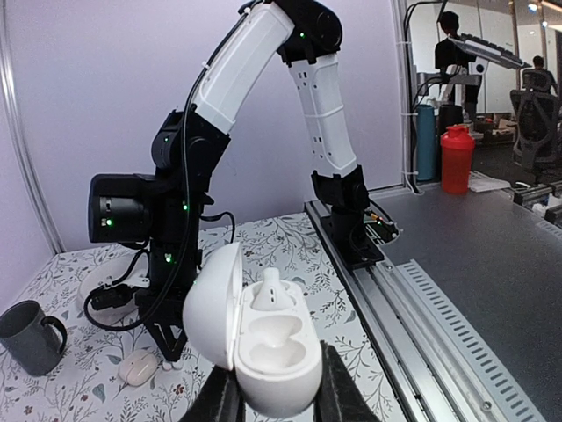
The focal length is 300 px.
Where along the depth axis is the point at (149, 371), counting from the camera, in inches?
3.2 in
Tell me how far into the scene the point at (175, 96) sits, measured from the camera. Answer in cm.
62.4 cm
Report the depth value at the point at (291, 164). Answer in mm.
726 mm
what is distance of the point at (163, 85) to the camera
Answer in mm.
611 mm
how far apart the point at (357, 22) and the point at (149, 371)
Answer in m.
0.756 m
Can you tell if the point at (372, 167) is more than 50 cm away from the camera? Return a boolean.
True
